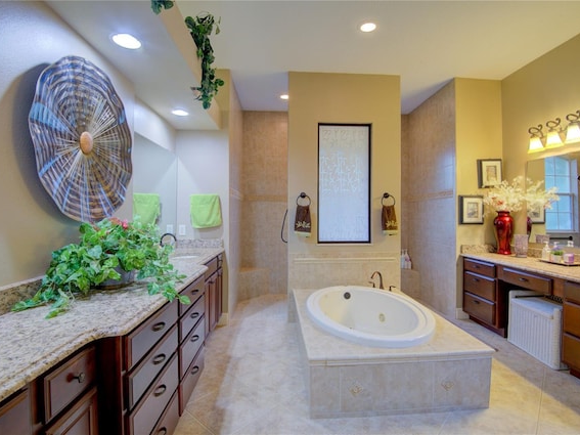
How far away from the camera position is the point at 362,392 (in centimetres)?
171

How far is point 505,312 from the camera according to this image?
9.30ft

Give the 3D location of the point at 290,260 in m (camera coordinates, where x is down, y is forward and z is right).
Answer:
(0.52, 3.29, 0.01)

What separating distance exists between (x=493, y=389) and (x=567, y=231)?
73.1 inches

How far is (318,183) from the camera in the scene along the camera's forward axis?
3.31m

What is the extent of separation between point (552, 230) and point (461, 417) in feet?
7.63

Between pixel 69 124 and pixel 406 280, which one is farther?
pixel 406 280

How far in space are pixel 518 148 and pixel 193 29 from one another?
369cm

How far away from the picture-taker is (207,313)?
2553 mm

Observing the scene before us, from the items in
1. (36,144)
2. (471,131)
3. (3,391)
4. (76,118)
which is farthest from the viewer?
(471,131)

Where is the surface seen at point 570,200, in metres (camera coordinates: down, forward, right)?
(-0.17, 2.65, 2.84)

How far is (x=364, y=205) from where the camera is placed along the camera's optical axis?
132 inches

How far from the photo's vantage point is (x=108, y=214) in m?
1.73

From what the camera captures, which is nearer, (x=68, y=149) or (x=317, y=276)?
(x=68, y=149)

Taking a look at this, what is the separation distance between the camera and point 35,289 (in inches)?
49.0

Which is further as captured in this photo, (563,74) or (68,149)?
(563,74)

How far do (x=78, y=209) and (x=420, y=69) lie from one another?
3594 mm

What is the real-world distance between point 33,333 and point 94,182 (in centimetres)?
95

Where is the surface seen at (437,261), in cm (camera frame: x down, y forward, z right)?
(61, 371, 206)

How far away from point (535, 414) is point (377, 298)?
132 centimetres

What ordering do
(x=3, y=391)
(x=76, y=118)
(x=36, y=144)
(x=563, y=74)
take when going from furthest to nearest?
(x=563, y=74), (x=76, y=118), (x=36, y=144), (x=3, y=391)

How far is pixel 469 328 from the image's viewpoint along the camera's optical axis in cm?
309

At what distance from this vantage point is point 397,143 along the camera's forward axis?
10.8ft
